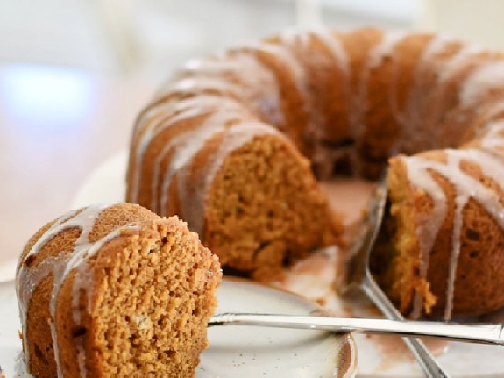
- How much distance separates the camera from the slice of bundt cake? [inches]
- 22.7 inches
